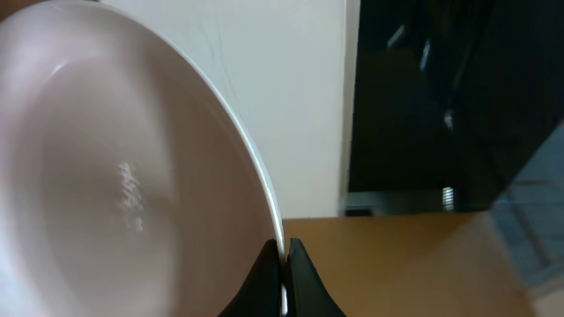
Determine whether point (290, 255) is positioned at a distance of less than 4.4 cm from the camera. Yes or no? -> No.
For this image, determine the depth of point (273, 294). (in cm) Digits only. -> 6.1
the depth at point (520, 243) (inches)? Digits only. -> 79.8
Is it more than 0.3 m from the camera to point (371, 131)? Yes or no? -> Yes.
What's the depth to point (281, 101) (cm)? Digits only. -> 54.8
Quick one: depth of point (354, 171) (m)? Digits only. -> 0.763
